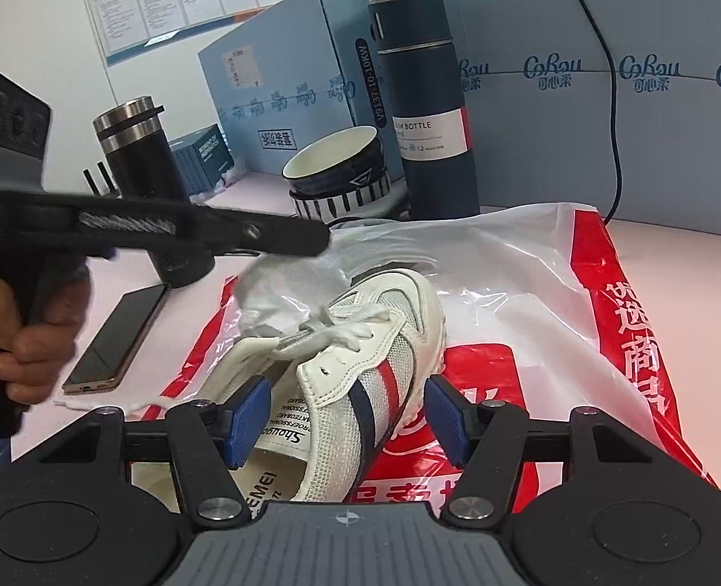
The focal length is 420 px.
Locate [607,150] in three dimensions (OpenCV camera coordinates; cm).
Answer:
(22.2, -12.5, 32.2)

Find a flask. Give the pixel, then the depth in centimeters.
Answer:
(430, 105), 32.7 centimeters

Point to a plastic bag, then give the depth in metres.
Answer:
(542, 266), 0.278 metres

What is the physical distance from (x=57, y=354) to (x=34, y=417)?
0.227m

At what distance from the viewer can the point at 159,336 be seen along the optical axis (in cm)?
37.5

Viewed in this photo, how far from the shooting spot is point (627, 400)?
0.177m

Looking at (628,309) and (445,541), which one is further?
(628,309)

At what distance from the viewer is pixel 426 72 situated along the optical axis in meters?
0.312

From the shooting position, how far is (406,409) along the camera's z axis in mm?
222

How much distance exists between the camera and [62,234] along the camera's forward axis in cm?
12.3

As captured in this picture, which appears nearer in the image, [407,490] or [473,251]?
[407,490]

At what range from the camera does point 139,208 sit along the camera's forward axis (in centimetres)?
13.5

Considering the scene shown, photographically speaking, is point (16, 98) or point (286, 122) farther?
point (286, 122)

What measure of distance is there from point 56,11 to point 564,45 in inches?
89.83

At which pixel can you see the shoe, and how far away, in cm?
(358, 386), 16.3 cm

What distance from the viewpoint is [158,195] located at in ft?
1.323

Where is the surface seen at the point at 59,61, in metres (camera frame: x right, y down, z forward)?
(-1.449, -1.118, 1.465)

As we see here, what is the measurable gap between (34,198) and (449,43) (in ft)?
1.056

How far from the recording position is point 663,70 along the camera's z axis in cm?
24.9

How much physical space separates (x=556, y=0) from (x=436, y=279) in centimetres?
26.3
